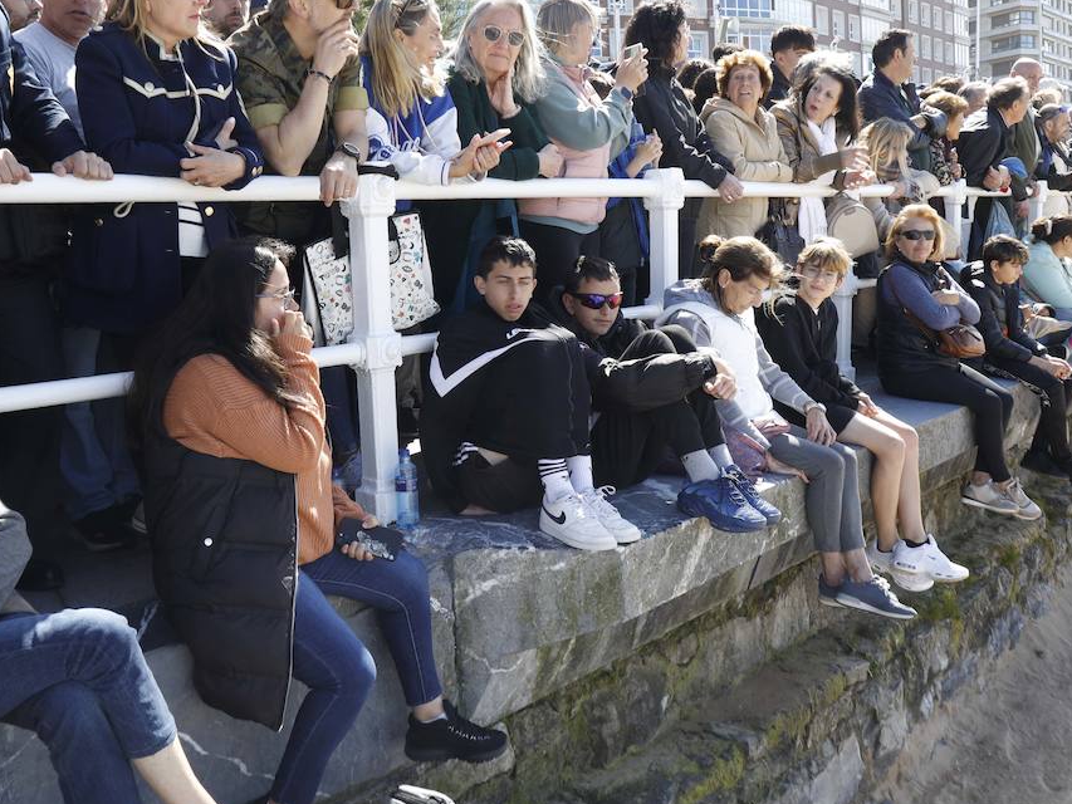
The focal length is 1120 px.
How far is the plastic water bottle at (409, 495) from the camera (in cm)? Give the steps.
Opposite edges: (405, 447), (407, 532)
Actual span ≈ 25.9 cm
Apparent span = √((407 - 405)² + (532 - 447)²) = 85 px
Depth = focal length · actual span / apparent span = 1120 · 25.9 / 85 = 341.3 cm
